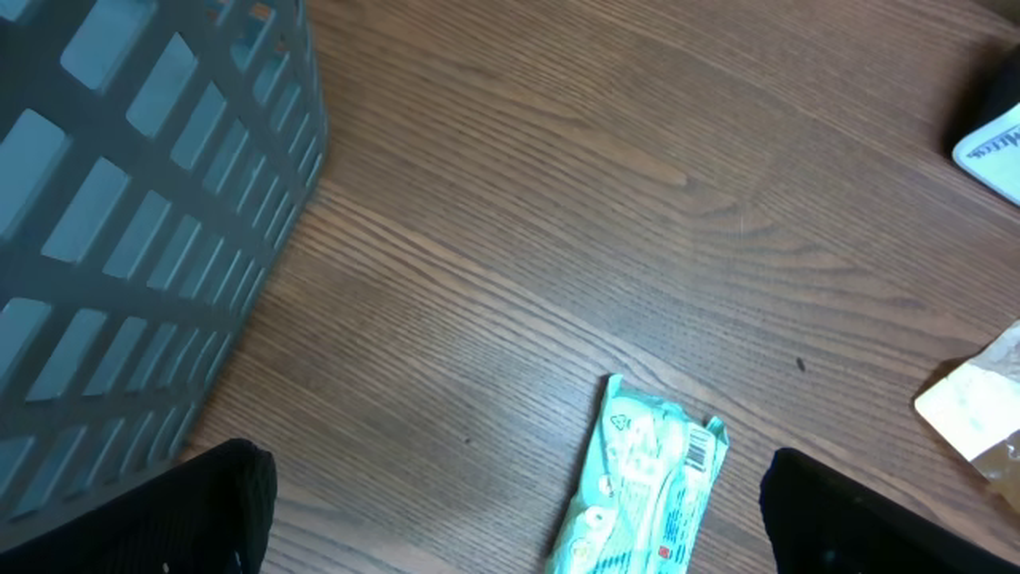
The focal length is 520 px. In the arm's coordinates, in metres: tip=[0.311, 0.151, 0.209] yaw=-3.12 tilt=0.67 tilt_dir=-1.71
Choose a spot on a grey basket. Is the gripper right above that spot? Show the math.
Grey basket: at (164, 114)
Going straight down, the gripper lands at: (465, 418)
Error right in the picture ≈ -0.089 m
Error up in the picture ≈ 0.087 m
Picture right, in the arm's axes = (cos(yaw), sin(yaw)) = (cos(-3.12), sin(-3.12)) = (-1.000, -0.022)
Picture up, in the arm's axes = (-sin(yaw), cos(yaw)) = (0.022, -1.000)
Move = error right * picture right + error up * picture up = -0.089 * (-1.000, -0.022) + 0.087 * (0.022, -1.000) = (0.091, -0.085) m
New position = tip + move = (0.311, 0.151) + (0.091, -0.085) = (0.402, 0.066) m
Distance to move = sqrt(0.091^2 + (-0.085)^2) = 0.125 m
Lined up (within 0.02 m)? 0.125 >= 0.02, so no
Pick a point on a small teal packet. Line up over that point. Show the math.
Small teal packet: at (654, 461)
Going straight down, the gripper lands at: (465, 418)
Error right in the picture ≈ 0.107 m
Error up in the picture ≈ -0.022 m
Picture right, in the arm's axes = (cos(yaw), sin(yaw)) = (cos(-3.12), sin(-3.12)) = (-1.000, -0.022)
Picture up, in the arm's axes = (-sin(yaw), cos(yaw)) = (0.022, -1.000)
Move = error right * picture right + error up * picture up = 0.107 * (-1.000, -0.022) + (-0.022) * (0.022, -1.000) = (-0.107, 0.020) m
New position = tip + move = (0.311, 0.151) + (-0.107, 0.020) = (0.204, 0.171) m
Distance to move = sqrt((-0.107)^2 + 0.020^2) = 0.109 m
Already lined up (within 0.02 m)? 0.109 >= 0.02, so no
